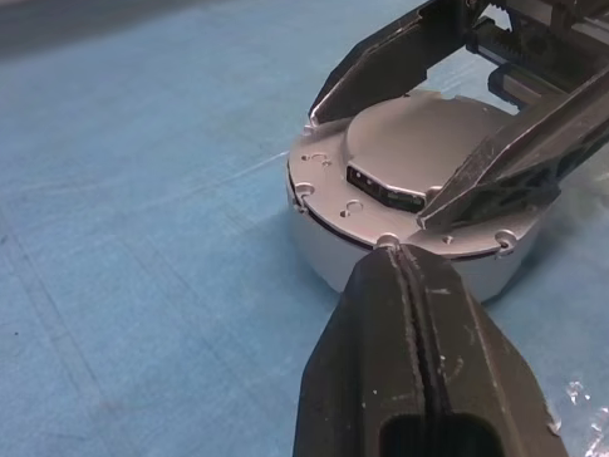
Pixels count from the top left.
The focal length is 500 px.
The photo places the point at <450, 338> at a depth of 0.07 m.
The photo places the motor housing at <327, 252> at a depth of 0.16 m.
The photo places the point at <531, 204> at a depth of 0.15 m.
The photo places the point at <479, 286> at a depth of 0.15 m.
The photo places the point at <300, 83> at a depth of 0.31 m.
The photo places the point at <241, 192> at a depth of 0.23 m.
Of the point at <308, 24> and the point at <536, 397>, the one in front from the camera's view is the point at <536, 397>.
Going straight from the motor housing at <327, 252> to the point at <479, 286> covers 0.05 m.
